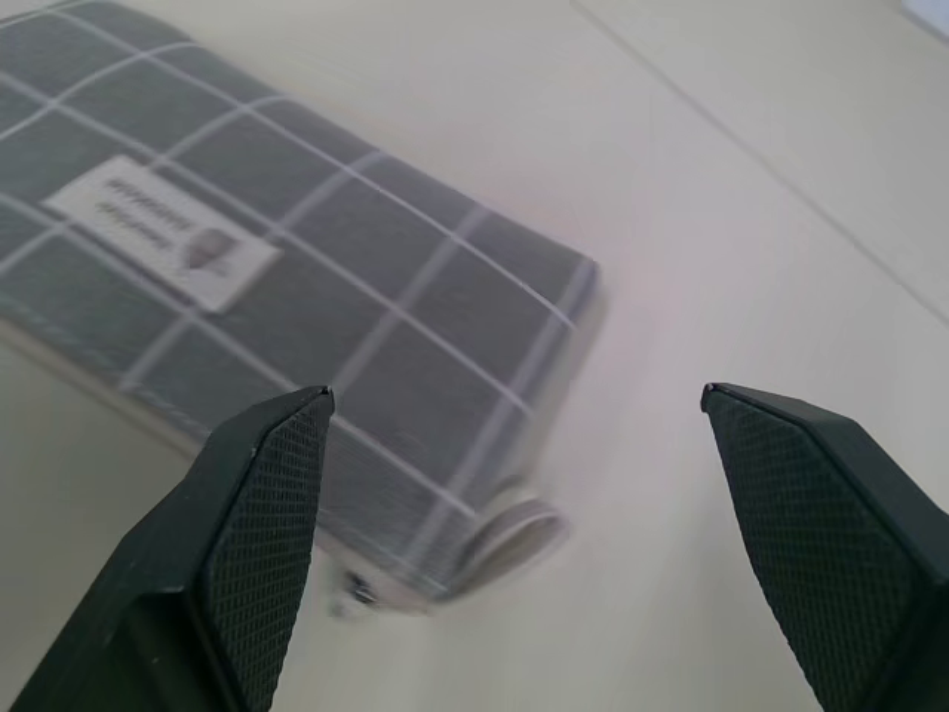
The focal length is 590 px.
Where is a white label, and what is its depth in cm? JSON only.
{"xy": [186, 244], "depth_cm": 15.1}
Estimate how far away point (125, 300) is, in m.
0.140
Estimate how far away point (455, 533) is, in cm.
14.0
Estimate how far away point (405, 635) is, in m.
0.148
